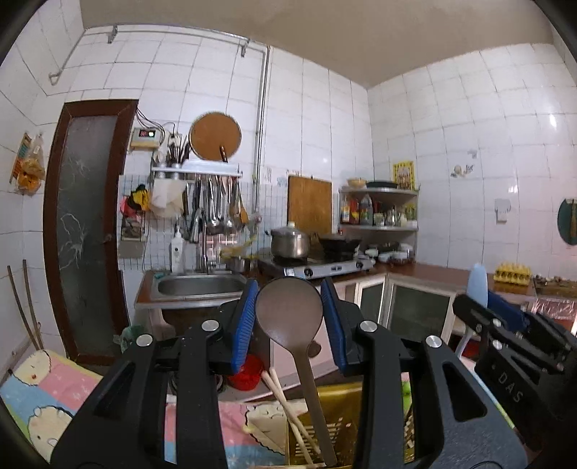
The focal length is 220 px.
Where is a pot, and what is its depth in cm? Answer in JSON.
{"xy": [291, 243], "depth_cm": 127.1}
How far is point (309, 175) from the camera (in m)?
1.807
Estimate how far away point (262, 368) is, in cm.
109.0
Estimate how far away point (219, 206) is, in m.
1.359
